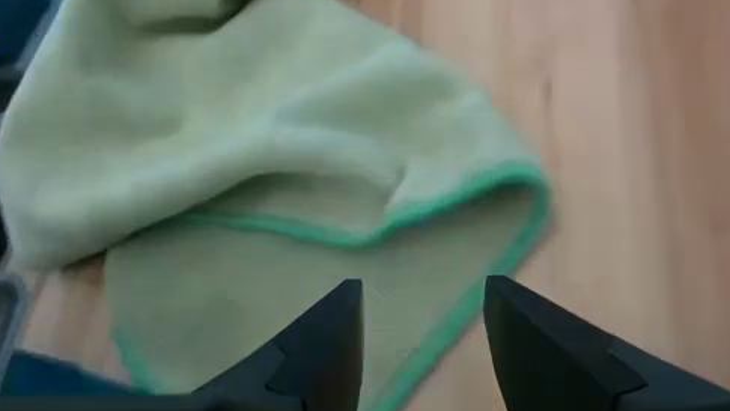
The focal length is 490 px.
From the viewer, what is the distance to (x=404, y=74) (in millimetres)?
179

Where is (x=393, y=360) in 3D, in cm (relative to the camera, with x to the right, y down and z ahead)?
(0.9, 4.7, 14.8)

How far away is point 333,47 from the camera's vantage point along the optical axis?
213mm

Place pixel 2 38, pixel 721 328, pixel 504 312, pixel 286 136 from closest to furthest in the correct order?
1. pixel 504 312
2. pixel 721 328
3. pixel 286 136
4. pixel 2 38

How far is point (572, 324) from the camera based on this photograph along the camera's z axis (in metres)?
0.078

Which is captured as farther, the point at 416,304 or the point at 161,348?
the point at 161,348

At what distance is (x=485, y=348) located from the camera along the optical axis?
0.138 m

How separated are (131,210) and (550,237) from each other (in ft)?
0.497

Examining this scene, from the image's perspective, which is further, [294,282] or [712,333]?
[294,282]

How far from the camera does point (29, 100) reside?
210mm

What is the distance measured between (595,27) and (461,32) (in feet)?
0.169

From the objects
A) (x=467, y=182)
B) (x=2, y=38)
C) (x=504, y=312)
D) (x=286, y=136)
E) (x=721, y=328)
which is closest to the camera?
(x=504, y=312)

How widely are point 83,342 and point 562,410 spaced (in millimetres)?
214

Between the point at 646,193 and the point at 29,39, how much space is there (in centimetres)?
341.2

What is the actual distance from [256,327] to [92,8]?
6.11 inches

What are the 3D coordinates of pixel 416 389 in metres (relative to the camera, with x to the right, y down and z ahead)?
(0.015, 0.054, 0.141)

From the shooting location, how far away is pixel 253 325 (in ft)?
0.584

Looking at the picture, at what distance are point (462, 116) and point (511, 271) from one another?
5.6cm

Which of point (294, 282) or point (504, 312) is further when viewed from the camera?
point (294, 282)

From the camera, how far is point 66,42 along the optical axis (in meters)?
0.210

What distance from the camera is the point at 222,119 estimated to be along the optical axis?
217 mm

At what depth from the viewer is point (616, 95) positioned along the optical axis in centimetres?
15.5

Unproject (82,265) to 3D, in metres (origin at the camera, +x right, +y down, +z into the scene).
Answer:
(-0.138, 0.030, 0.239)
